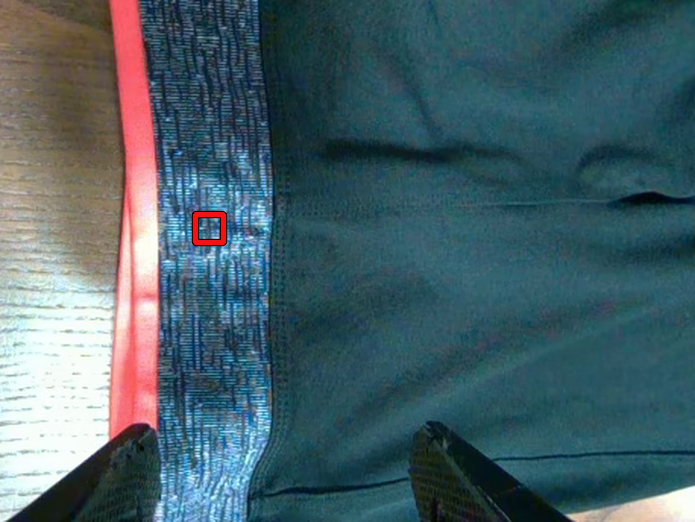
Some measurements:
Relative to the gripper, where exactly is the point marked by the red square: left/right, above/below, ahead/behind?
left by 2.6 centimetres, up by 1.2 centimetres, forward by 8.7 centimetres
